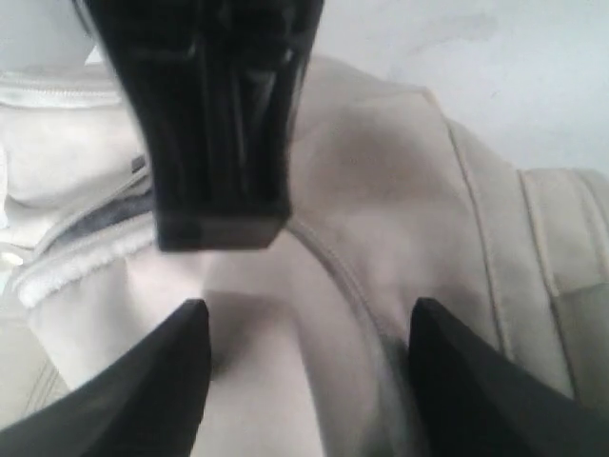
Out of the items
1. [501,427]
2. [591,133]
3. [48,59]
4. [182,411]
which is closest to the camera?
[501,427]

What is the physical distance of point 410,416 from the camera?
0.376ft

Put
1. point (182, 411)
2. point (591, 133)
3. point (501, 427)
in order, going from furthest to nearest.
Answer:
point (591, 133)
point (182, 411)
point (501, 427)

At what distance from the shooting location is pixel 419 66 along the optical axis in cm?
35.9

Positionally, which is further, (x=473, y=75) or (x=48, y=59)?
(x=48, y=59)

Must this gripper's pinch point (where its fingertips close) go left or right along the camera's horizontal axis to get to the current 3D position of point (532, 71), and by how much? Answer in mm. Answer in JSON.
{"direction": "right", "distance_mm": 153}

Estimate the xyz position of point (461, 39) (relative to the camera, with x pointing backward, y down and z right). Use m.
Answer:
(-0.359, -0.128, 0.121)

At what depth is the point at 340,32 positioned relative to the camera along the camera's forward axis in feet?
1.363

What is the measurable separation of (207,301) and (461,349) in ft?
0.239

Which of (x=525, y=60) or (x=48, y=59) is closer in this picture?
(x=525, y=60)

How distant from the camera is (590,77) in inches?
11.96

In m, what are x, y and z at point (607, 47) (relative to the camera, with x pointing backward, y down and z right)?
(-0.314, -0.107, 0.202)

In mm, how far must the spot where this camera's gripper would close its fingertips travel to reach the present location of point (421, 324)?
28

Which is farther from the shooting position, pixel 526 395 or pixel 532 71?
pixel 532 71

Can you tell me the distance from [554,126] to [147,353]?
0.286m

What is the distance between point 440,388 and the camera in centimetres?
9.7

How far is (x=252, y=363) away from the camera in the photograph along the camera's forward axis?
122 millimetres

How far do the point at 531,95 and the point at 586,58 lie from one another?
0.046 metres

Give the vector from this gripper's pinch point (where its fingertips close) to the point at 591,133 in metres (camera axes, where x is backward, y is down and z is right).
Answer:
(-0.162, -0.076, 0.170)

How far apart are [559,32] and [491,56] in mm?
48

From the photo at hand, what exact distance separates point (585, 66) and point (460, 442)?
1.000 feet

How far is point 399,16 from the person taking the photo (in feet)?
1.306

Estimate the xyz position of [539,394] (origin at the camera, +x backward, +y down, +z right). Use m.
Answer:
(-0.075, 0.030, 0.038)

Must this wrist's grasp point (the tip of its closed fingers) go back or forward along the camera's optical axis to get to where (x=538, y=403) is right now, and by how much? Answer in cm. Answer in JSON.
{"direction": "back", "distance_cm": 4.7}

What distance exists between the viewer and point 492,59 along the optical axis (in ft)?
1.108

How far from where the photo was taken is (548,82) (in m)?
0.312
